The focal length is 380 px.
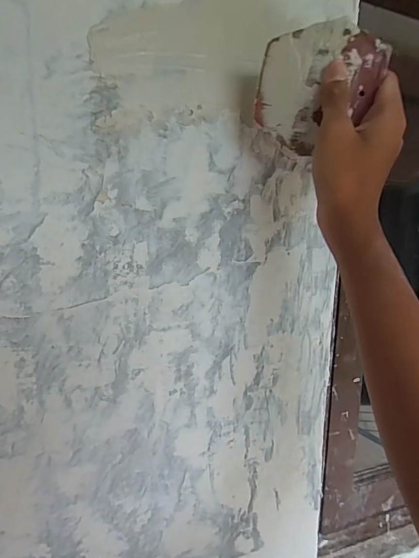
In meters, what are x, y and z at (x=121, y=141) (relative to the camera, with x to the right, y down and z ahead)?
(-0.075, -0.117, 0.323)

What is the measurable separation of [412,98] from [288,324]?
34.5cm

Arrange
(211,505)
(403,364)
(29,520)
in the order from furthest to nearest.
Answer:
(211,505) → (29,520) → (403,364)

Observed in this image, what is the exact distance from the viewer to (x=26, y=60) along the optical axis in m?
0.29

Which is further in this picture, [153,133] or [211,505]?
[211,505]

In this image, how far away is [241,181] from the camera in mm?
374

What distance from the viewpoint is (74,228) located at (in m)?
0.32

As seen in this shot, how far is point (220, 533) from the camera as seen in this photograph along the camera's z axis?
1.384 feet

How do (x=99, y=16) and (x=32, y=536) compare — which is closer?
(x=99, y=16)

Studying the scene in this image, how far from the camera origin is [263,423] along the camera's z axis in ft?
1.40

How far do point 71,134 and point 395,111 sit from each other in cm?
25.4

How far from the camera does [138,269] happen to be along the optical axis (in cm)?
34.6

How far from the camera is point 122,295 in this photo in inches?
13.53

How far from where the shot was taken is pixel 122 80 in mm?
317

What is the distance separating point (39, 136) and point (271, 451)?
39.7cm

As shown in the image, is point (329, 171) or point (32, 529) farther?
point (32, 529)

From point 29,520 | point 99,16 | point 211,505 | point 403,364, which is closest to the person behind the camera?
point 403,364

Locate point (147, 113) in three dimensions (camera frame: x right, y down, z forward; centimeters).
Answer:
(-5.3, -14.3, 32.8)

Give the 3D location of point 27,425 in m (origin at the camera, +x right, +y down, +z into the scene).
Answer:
(-0.157, 0.127, 0.328)

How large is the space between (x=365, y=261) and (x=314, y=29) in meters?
0.19

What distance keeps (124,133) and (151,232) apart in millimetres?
86

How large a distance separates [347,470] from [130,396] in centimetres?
35.2

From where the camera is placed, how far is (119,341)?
1.144 ft
